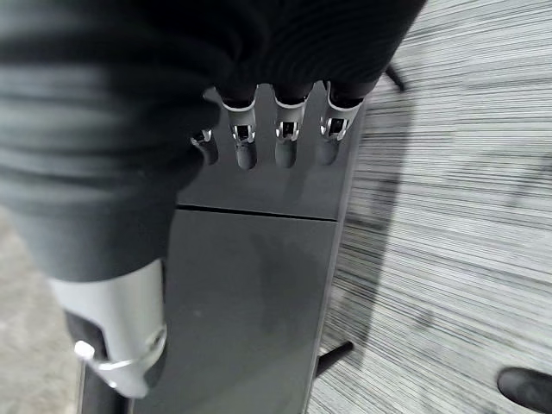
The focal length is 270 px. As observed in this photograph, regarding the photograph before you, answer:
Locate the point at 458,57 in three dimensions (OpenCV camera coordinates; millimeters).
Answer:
(406, -341, 563)

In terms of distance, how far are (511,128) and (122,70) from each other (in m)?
0.677

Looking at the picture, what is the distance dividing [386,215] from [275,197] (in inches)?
16.12

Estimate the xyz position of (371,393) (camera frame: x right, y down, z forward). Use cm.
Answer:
(25.6, 41.0, 64.5)

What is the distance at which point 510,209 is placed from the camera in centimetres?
49.4

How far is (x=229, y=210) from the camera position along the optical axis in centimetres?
30.0

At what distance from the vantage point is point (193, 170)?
0.071m

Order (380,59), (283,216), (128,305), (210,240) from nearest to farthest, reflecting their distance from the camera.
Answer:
(128,305), (380,59), (210,240), (283,216)

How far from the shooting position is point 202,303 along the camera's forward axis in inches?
11.65

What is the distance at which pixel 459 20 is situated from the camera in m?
0.565

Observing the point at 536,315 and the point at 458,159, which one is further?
the point at 458,159

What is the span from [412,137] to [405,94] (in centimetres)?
10.7

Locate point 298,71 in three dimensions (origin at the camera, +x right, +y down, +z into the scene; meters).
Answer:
(0.011, -0.046, 0.084)

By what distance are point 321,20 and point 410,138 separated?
655mm

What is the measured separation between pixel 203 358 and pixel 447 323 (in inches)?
19.82

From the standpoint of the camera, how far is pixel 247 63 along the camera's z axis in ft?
0.242

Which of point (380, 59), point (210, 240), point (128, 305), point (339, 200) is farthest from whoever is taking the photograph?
point (339, 200)

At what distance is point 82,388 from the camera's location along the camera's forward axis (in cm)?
22.7

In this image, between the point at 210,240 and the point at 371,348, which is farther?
the point at 371,348

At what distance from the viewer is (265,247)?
1.142 feet

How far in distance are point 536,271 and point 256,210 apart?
507mm

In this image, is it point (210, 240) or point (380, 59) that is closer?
point (380, 59)

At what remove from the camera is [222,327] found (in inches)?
12.69
